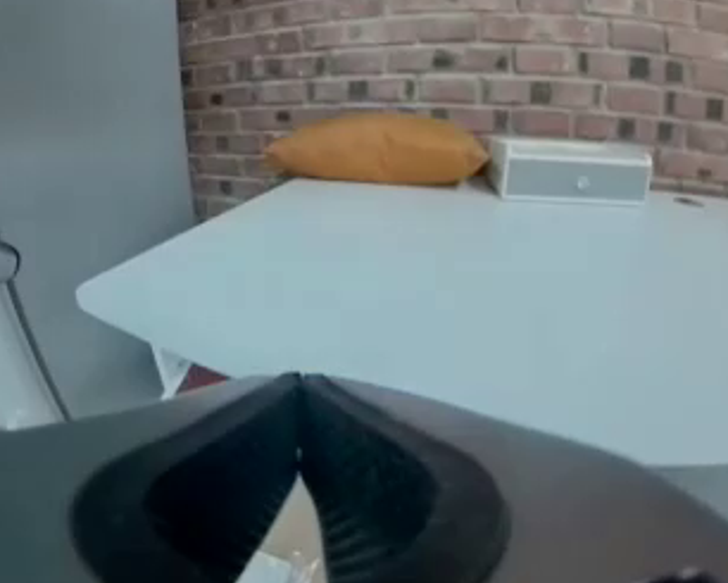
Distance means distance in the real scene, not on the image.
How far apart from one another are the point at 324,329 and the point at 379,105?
1.872 feet

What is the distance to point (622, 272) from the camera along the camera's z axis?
0.352 meters

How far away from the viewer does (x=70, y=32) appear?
1.205 feet

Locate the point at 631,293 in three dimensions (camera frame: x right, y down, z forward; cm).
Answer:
(25.4, 1.4, 31.7)

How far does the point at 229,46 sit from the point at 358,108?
1.155 ft

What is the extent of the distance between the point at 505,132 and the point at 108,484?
75.7 cm

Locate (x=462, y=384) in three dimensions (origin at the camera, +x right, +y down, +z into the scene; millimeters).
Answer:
(62, 59, 232)

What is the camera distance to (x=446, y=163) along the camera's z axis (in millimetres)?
535

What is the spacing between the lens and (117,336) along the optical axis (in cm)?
66.8

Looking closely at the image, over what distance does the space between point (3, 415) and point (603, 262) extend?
1.180 meters

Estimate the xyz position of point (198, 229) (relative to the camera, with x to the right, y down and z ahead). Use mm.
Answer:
(-207, -72, 418)

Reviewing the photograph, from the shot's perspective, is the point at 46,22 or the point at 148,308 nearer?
the point at 148,308

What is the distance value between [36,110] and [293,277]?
0.501 m

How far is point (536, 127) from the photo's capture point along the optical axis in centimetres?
62.8

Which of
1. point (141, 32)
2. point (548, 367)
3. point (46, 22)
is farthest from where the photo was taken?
point (141, 32)

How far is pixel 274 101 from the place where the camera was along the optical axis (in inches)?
28.04

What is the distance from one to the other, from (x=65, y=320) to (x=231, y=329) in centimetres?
50.2

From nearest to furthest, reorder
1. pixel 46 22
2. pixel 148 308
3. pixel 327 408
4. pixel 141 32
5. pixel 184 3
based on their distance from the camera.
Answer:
pixel 327 408, pixel 148 308, pixel 46 22, pixel 141 32, pixel 184 3

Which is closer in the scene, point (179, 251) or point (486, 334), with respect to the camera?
point (486, 334)

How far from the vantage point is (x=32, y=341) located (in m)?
0.467

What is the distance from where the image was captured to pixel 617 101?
1.856 ft

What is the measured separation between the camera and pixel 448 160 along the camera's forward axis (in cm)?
53.1
